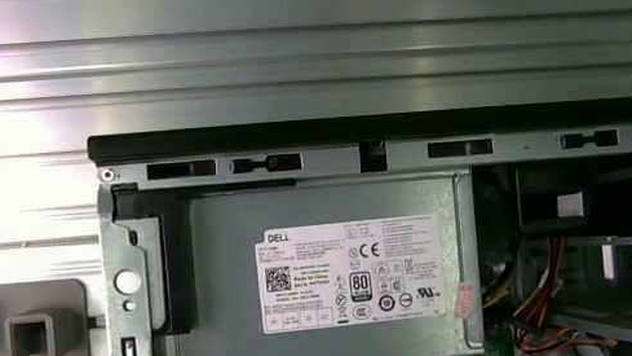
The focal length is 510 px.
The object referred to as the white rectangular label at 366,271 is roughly 3.0 inches long.
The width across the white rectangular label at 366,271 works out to 1.7 inches.
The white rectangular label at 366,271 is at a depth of 8.4 inches.
